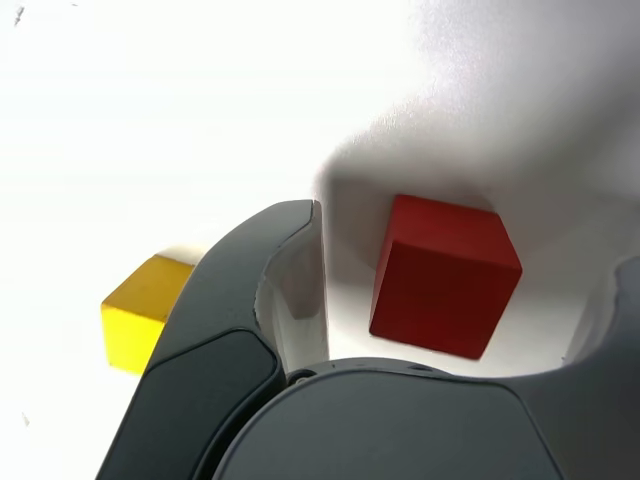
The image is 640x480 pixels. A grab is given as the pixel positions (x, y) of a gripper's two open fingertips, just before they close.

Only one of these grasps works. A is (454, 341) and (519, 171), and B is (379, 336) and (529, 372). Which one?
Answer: A

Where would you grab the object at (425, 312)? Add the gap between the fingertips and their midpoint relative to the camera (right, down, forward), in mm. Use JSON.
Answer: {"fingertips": [[350, 239], [524, 271]], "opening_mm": 68, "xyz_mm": [47, 6, 153]}

